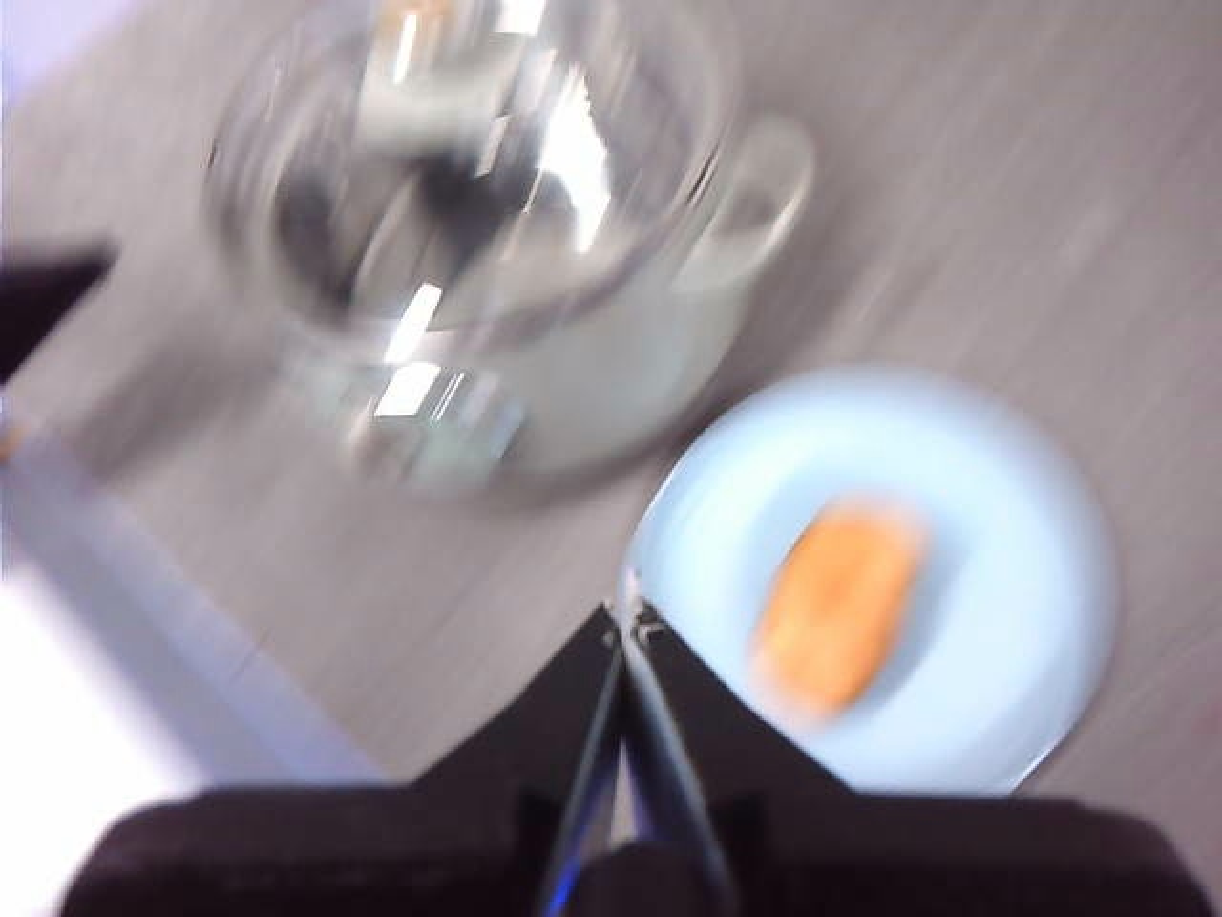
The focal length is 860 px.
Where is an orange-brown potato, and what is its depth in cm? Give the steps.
Pixel: (833, 616)
Endpoints: (801, 705), (873, 504)
Span in pixels = sqrt((873 - 801)^2 + (705 - 504)^2) = 214 px
Real span ≈ 9.0 cm
Distance from the camera = focal length * real span / span in pixels = 860 * 9.0 / 214 = 36.2 cm
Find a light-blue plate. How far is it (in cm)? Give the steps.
Pixel: (990, 673)
Endpoints: (715, 424), (1078, 719)
Span in pixels = sqrt((1078 - 715)^2 + (719 - 424)^2) = 468 px
Real span ≈ 20.0 cm
Distance from the camera = focal length * real span / span in pixels = 860 * 20.0 / 468 = 36.8 cm
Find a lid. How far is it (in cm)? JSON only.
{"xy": [413, 191], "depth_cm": 47.9}
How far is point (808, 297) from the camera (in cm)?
48.7
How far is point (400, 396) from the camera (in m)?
0.359
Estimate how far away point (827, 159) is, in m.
0.532
